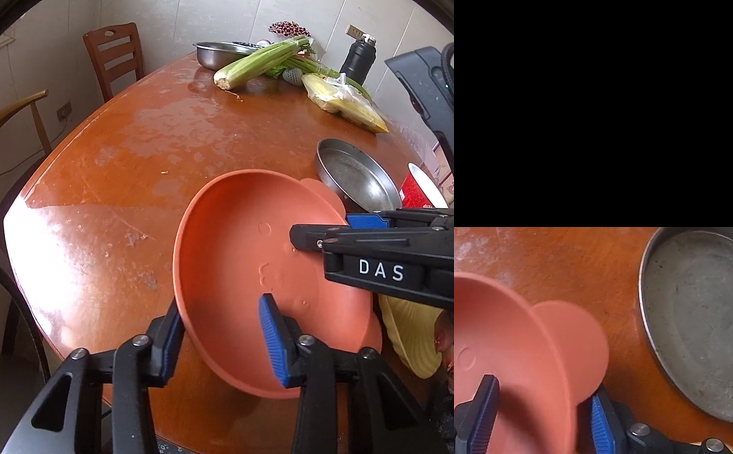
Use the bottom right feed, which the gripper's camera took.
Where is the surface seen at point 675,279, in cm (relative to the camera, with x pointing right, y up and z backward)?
(5.4, 3.8, -15.6)

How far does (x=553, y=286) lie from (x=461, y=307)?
56 mm

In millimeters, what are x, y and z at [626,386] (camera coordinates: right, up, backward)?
(19, -25, -136)

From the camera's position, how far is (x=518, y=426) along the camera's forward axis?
0.116 m

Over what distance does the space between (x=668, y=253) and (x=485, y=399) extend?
5.52 inches

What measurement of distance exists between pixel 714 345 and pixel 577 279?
3.77 inches

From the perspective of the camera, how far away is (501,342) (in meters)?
0.119

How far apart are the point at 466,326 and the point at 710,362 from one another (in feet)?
0.467

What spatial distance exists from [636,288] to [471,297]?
97 mm

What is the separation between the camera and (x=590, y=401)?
0.358ft

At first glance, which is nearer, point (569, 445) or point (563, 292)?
point (569, 445)

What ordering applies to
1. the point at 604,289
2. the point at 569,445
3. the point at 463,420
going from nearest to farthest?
the point at 463,420 → the point at 569,445 → the point at 604,289

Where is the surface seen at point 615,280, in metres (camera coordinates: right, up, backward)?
(0.014, 0.037, -0.154)

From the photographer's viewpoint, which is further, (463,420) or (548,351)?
(548,351)

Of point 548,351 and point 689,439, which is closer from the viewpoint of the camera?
point 548,351

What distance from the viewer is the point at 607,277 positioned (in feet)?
0.505

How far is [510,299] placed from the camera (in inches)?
4.32

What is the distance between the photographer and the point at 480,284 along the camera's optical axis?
0.110m

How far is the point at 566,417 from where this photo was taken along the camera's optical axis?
0.103 meters

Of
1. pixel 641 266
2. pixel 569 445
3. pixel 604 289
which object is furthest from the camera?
pixel 604 289

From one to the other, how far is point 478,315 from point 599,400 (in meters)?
0.072

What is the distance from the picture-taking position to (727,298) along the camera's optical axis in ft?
0.519

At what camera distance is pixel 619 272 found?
0.511 feet
